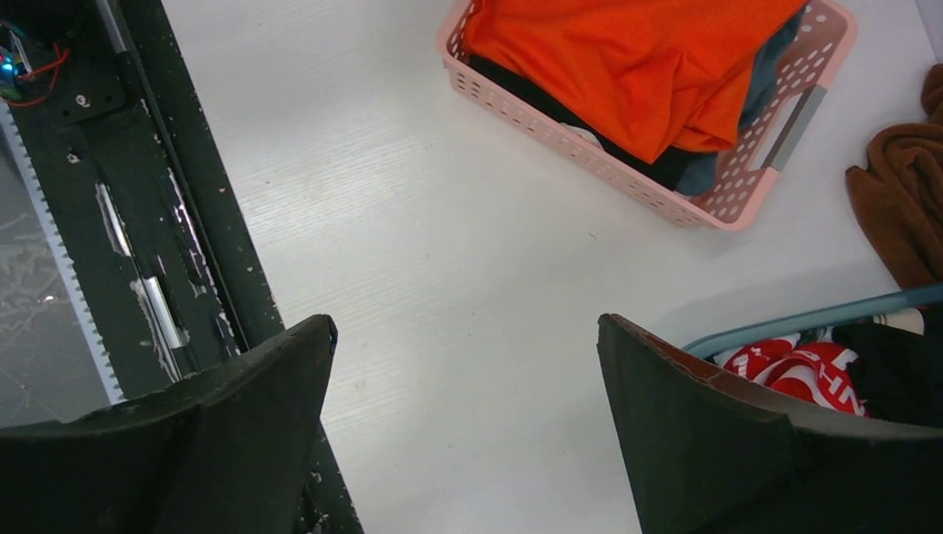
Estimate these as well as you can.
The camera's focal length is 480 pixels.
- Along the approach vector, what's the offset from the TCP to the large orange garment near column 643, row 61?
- Still 0.286 m.
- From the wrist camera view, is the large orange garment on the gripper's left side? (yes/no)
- No.
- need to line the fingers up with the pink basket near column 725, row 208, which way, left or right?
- Going by the photo, right.
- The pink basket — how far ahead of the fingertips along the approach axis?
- 0.220 m.
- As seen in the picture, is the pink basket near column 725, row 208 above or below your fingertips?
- In the picture, the pink basket near column 725, row 208 is above the fingertips.
